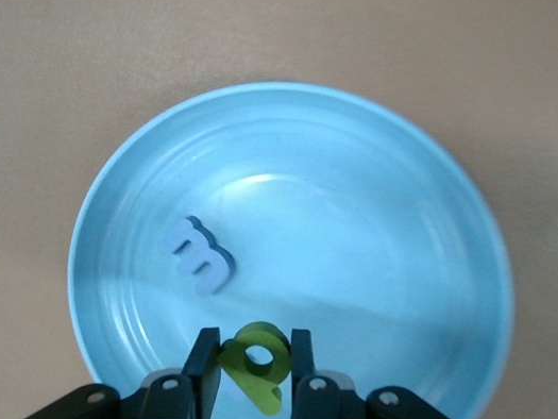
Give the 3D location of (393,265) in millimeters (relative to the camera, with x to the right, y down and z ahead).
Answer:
(53, 26, 190)

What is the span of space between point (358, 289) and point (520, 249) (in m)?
0.076

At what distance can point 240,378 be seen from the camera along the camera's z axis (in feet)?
0.485

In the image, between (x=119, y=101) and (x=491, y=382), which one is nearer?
(x=491, y=382)

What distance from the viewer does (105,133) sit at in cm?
20.4

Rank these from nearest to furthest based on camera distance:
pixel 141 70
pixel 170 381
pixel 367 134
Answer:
pixel 170 381, pixel 367 134, pixel 141 70

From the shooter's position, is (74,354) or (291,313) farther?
(74,354)

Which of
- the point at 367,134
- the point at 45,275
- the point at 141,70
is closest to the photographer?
the point at 367,134

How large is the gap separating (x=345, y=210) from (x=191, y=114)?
0.080m

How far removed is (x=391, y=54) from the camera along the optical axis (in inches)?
7.09

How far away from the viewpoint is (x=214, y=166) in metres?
0.192

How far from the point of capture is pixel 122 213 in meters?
0.195

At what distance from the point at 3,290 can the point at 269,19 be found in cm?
20.4

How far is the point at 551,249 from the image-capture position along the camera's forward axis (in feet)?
0.611

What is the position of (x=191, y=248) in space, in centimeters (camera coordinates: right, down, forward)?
(-4.3, 1.9, 20.3)

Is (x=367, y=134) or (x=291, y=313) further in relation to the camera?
(x=291, y=313)

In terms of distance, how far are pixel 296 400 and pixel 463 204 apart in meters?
0.105

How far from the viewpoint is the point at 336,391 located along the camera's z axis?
115 millimetres

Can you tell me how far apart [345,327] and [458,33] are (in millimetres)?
142

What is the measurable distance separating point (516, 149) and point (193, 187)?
14.7 cm

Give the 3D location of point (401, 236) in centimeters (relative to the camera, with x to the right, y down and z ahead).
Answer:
(5.5, 1.2, 18.5)

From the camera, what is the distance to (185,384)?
0.385 ft

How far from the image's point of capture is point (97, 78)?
0.200m
